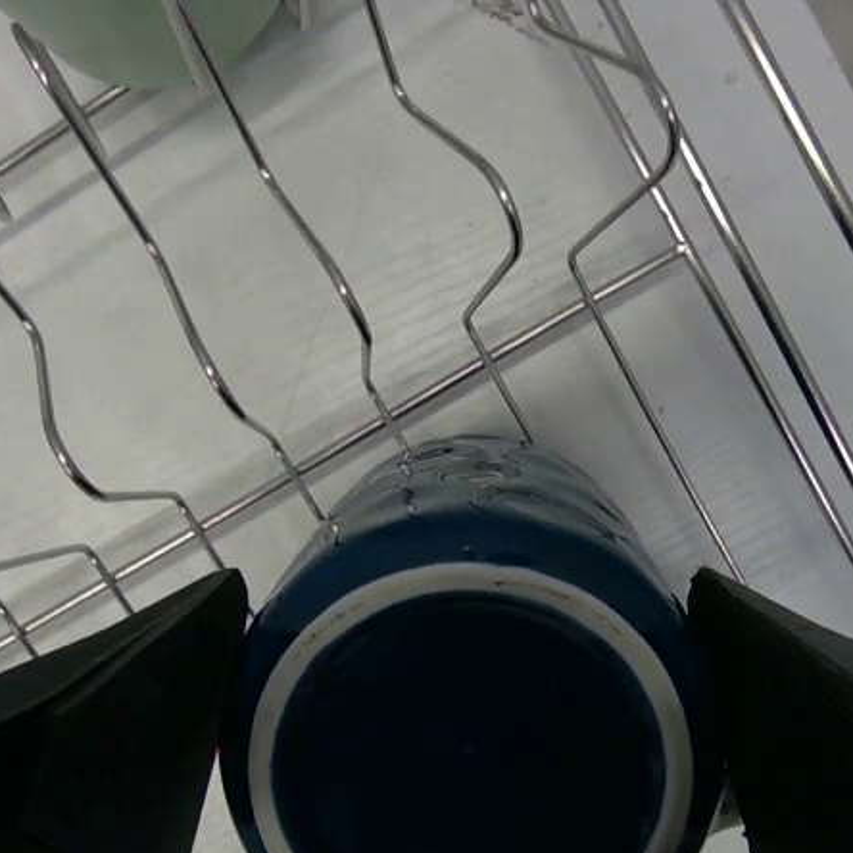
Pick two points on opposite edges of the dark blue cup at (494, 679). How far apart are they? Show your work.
Real size ≈ 7.1 cm
Edge pixels: (233, 679), (704, 679)
Size in pixels = 704 - 233 = 471 px
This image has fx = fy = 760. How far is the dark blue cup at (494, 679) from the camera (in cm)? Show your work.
Distance from the camera = focal length × real size / size in pixels = 760 × 7.1 / 471 = 11.5 cm
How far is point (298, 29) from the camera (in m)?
0.210
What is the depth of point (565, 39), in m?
0.209
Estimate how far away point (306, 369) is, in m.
0.223
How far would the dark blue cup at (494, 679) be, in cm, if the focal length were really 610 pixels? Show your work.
Distance from the camera = focal length × real size / size in pixels = 610 × 7.1 / 471 = 9.2 cm
